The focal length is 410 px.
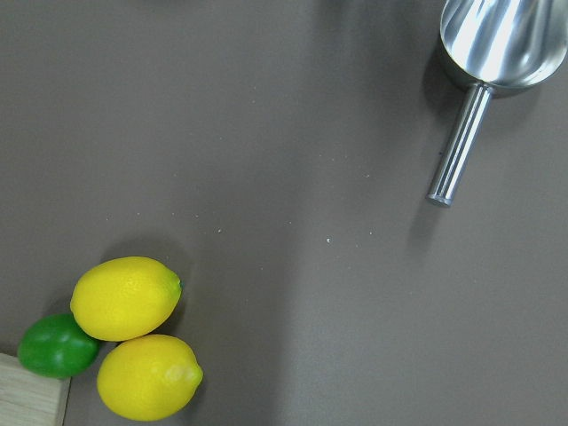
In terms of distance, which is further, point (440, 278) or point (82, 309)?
point (440, 278)

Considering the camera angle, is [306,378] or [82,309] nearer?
[82,309]

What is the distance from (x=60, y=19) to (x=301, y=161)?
265mm

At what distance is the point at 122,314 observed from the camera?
317mm

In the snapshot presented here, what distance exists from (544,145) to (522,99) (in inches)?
1.68

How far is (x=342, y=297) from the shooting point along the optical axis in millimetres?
359

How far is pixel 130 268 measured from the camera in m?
0.328

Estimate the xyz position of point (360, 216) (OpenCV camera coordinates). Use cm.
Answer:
(6.6, 0.5, 35.7)

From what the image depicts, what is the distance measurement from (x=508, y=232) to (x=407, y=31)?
19.2 centimetres

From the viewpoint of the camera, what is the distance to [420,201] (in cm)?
35.2

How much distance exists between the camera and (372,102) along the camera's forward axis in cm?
35.6

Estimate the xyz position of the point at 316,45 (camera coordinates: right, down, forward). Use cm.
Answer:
(2.8, -14.6, 36.1)

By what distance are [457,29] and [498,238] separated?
17.3cm

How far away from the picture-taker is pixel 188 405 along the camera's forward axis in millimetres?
372

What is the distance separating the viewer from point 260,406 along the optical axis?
0.365 metres

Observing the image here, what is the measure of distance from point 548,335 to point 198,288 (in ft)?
0.990

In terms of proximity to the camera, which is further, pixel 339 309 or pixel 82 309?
pixel 339 309

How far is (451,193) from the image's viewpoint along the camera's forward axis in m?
0.295

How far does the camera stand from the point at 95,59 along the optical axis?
15.02 inches

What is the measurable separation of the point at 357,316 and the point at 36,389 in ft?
0.968

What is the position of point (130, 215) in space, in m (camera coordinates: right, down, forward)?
(-0.142, 0.003, 0.378)
